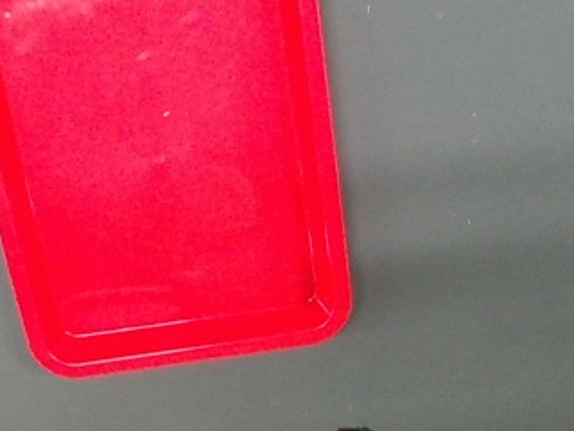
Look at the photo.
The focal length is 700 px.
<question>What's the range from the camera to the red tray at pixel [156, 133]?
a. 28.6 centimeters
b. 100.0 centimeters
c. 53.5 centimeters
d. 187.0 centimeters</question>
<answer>c</answer>
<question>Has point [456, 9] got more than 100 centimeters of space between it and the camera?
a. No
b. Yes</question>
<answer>a</answer>
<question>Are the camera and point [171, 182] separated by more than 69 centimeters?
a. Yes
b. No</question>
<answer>b</answer>
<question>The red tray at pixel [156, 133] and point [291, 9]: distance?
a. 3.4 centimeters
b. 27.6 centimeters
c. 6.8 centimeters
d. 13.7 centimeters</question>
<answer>d</answer>
